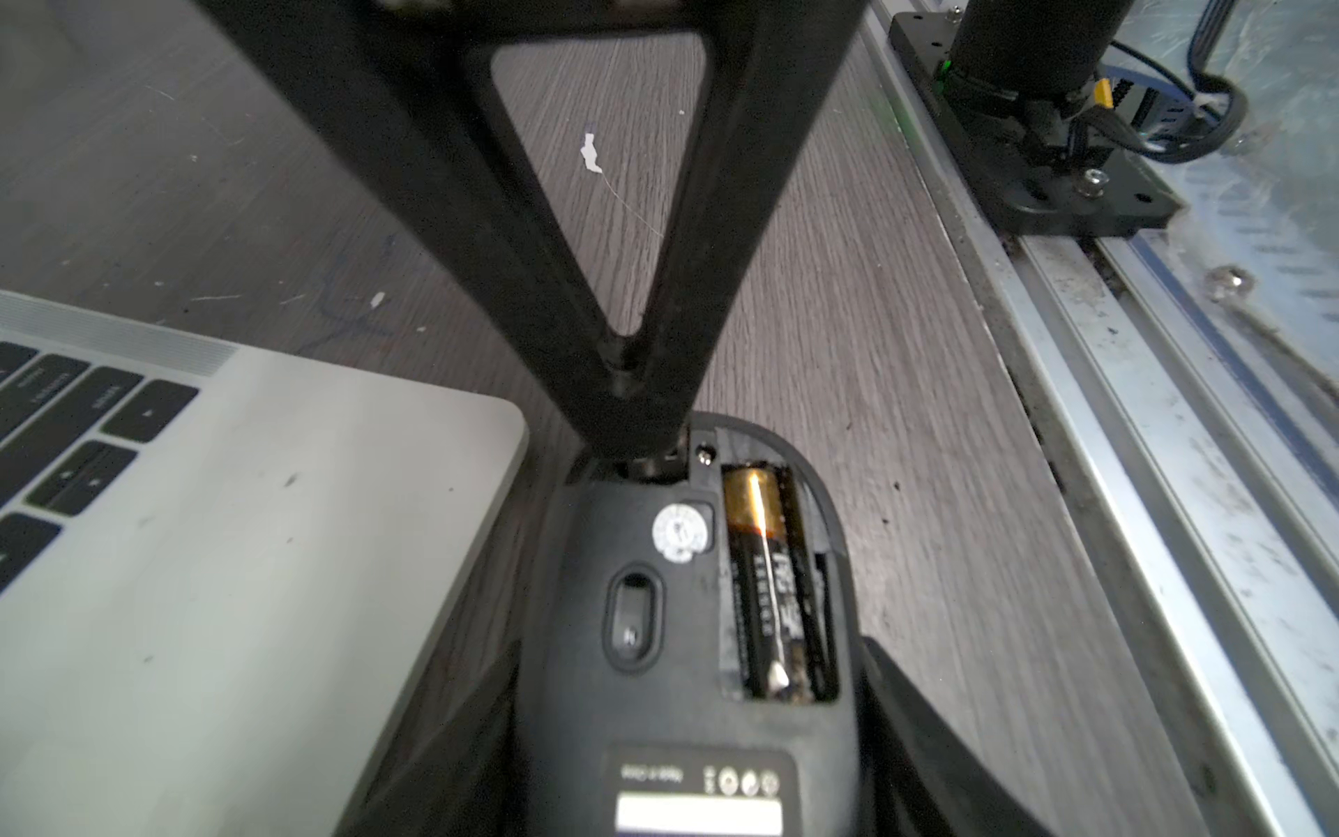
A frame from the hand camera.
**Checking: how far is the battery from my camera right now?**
about 8.0 centimetres

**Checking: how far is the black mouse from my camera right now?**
about 7.0 centimetres

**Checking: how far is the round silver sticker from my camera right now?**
about 8.3 centimetres

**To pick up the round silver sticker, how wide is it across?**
about 1.1 centimetres

